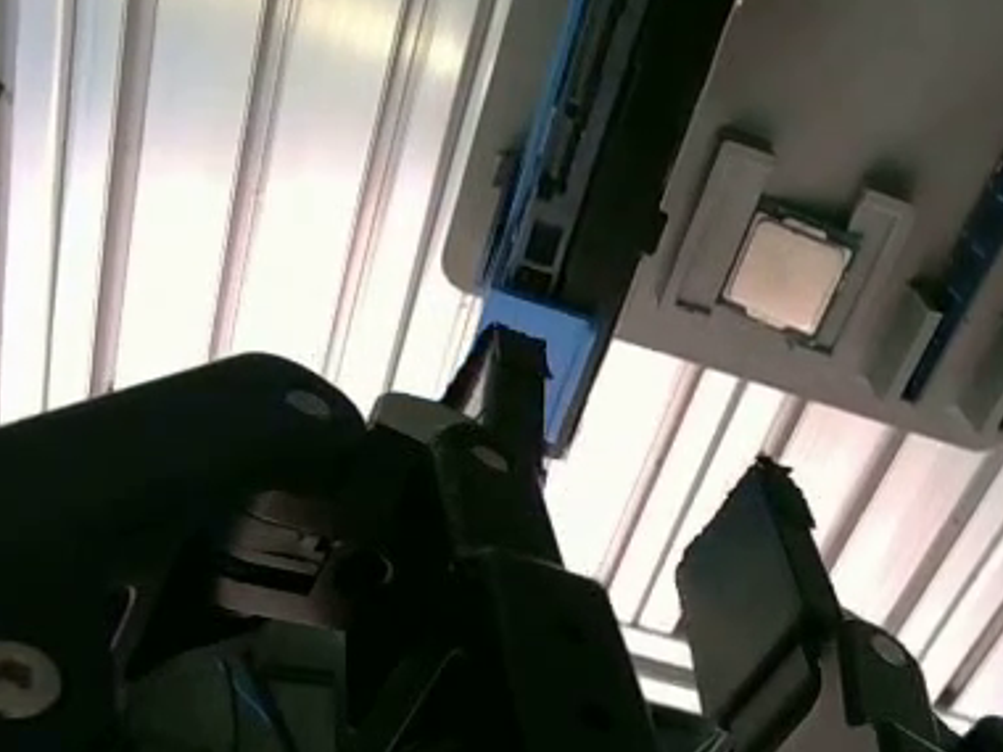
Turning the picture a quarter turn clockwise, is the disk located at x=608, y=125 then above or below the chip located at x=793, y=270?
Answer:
above
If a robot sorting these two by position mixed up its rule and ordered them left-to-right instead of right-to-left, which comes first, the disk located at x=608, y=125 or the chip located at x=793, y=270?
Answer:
the disk
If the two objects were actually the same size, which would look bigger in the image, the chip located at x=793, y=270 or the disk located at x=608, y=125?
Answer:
the disk
